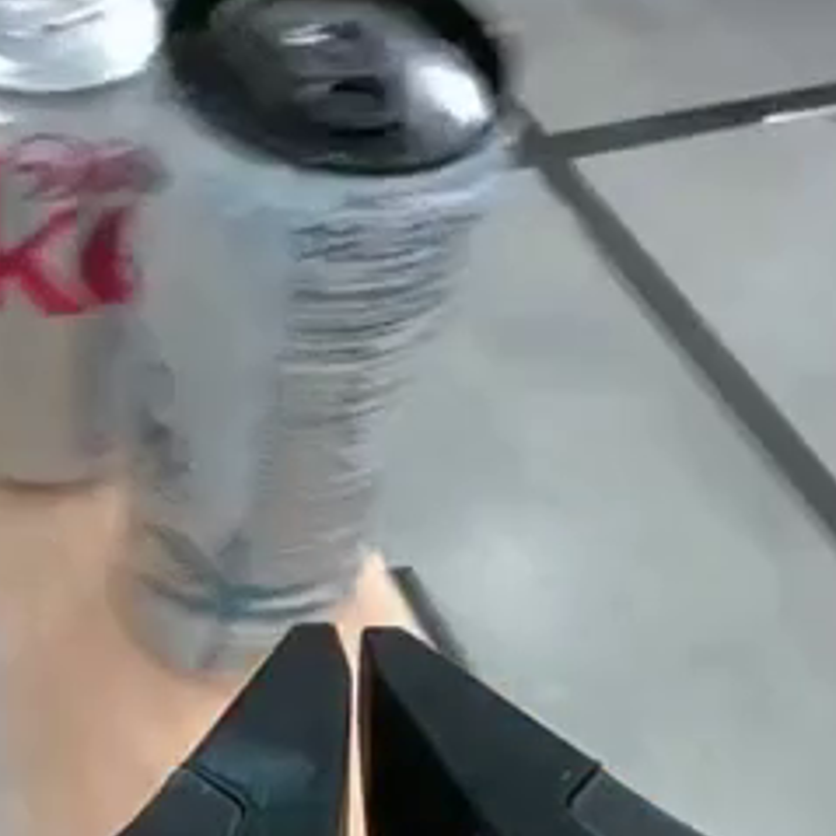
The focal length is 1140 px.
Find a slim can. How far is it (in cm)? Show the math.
Location: (327, 292)
Opposite edges: (143, 295), (431, 328)
Apparent size = √((431 − 143)² + (328 − 295)²) = 290 px
True size ≈ 4.6 cm
Distance = focal length × true size ÷ apparent size = 1140 × 4.6 ÷ 290 = 18.1 cm
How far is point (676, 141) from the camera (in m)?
2.075
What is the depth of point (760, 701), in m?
1.421
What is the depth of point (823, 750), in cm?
139.1
